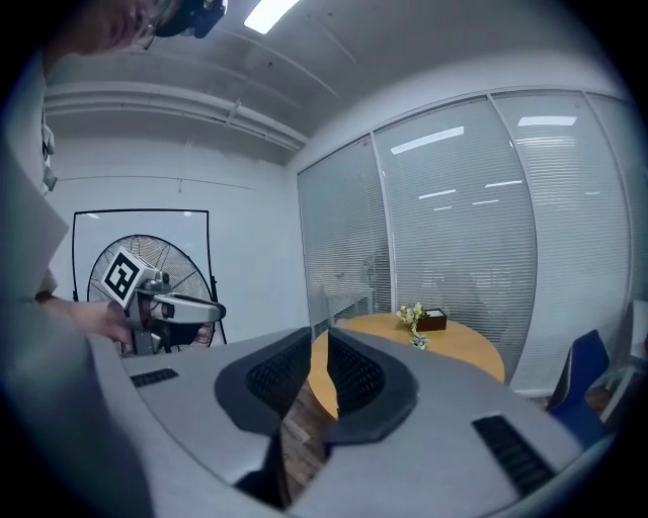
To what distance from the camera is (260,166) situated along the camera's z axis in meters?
1.816

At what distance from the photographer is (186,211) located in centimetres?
103.8

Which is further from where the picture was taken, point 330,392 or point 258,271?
point 258,271

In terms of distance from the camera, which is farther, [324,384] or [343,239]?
[343,239]

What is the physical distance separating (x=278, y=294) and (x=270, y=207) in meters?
1.139

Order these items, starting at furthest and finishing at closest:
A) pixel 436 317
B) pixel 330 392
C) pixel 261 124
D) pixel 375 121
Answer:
pixel 261 124, pixel 375 121, pixel 436 317, pixel 330 392

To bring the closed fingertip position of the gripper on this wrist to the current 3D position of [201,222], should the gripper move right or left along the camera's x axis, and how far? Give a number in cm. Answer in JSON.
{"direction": "left", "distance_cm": 107.0}

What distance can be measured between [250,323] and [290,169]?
213.9 centimetres

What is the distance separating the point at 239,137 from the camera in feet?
5.196

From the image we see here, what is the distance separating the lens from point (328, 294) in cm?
176.8

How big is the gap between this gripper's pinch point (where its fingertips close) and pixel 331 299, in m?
1.697

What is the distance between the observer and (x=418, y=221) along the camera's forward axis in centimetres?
107.1

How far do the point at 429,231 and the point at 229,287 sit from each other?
6.448ft

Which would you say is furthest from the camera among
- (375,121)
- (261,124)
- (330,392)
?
(261,124)

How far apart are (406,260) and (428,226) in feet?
1.064

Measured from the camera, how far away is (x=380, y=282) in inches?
52.53

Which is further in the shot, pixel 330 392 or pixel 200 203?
pixel 200 203

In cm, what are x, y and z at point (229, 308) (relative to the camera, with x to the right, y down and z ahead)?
(-102.4, 55.7, 146.5)

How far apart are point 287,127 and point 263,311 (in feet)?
7.569

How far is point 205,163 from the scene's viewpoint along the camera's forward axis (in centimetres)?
132.2

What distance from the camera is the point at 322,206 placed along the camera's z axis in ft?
5.664

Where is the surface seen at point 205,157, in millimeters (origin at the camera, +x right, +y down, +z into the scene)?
(-1369, -1153, 1316)

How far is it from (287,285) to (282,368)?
1973mm

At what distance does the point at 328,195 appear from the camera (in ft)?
5.436

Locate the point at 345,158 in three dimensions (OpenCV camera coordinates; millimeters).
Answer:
(236, -1050, 1454)

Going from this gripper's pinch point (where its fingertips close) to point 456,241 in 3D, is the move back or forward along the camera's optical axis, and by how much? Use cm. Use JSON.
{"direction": "forward", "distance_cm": 79.3}

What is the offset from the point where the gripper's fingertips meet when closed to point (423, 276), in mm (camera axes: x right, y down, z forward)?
(796, 103, 970)
